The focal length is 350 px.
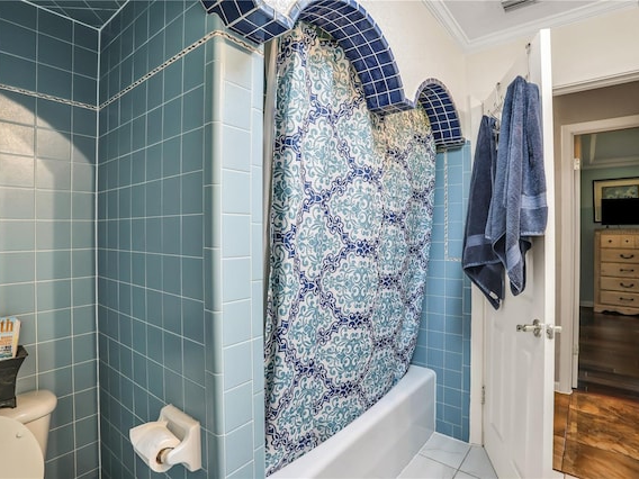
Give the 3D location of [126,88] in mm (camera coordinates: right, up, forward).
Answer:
(-692, 542, 1251)

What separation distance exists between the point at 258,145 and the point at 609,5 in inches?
76.5

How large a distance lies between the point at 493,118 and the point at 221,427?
177cm

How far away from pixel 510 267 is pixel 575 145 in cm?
235

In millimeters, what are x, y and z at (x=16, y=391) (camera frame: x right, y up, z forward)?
(-1060, -533, 1218)

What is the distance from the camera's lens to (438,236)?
215cm

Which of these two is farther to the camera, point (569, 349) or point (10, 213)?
point (569, 349)

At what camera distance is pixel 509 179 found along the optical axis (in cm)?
137

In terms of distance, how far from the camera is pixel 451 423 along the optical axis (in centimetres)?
211

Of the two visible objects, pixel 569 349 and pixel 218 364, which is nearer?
pixel 218 364

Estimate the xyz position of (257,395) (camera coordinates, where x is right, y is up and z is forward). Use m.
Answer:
(-0.18, -0.45, 1.01)

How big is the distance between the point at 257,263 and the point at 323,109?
2.01 feet

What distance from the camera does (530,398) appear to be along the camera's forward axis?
146cm

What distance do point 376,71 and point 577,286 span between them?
2592mm

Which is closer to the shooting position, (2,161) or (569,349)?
(2,161)

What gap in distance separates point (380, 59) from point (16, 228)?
4.80 ft

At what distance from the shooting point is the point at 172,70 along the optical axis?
3.46ft

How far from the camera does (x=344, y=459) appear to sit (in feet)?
4.44

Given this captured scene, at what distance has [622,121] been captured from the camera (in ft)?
8.19

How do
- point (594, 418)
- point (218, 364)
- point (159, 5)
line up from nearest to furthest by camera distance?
point (218, 364) < point (159, 5) < point (594, 418)

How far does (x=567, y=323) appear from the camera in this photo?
2768 mm

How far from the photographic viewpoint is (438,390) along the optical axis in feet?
7.04

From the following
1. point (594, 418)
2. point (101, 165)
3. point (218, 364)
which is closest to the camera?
point (218, 364)
